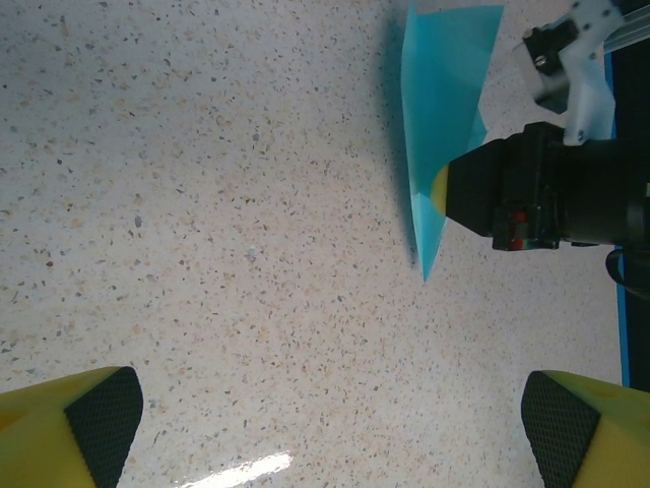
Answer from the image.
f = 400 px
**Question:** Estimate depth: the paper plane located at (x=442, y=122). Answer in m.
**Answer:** Around 0.308 metres.

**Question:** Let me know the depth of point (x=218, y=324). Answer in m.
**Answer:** 0.216 metres.

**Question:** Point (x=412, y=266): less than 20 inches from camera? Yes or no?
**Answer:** Yes

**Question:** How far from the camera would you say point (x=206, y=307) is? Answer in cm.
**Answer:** Maybe 21.3 centimetres.

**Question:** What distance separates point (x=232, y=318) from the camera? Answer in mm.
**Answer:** The depth is 221 millimetres.

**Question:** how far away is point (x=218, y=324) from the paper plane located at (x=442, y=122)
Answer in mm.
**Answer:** They're about 224 millimetres apart.

